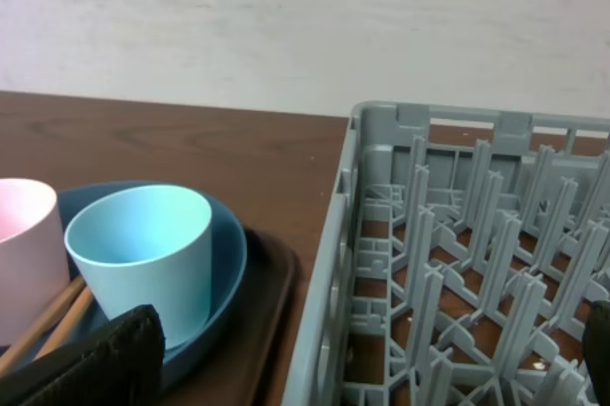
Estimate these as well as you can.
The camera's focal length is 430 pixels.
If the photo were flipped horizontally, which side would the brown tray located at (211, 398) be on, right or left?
right

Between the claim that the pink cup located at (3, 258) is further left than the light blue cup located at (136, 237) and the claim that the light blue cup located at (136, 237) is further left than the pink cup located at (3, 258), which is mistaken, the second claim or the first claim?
the second claim

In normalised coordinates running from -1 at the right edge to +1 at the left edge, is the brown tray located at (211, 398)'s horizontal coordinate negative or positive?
positive

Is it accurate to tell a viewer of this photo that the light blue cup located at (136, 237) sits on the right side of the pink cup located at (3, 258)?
yes

